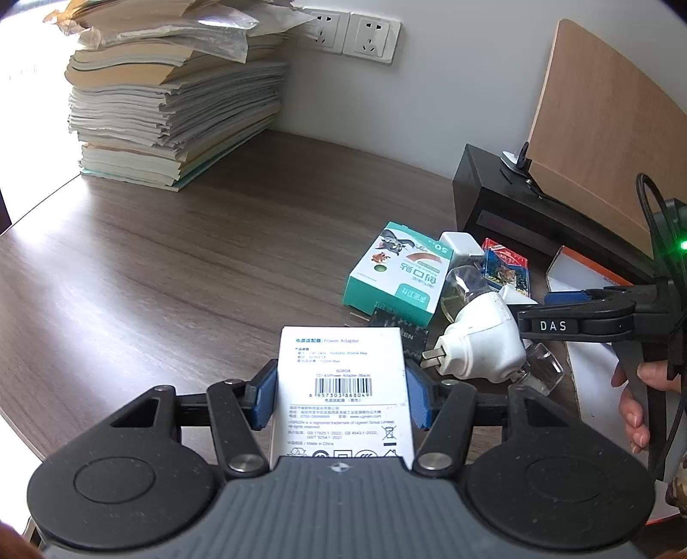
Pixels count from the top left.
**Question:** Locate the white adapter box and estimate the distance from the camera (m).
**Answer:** column 344, row 387, 0.131 m

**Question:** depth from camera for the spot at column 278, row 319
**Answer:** 0.237 m.

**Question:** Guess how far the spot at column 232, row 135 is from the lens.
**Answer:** 0.412 m.

